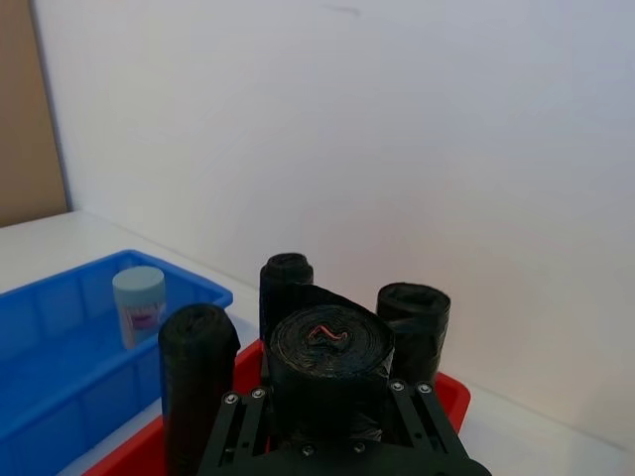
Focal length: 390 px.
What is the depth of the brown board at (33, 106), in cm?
67.6
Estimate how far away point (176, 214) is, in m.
0.607
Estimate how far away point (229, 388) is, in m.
0.220
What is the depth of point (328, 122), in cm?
41.2
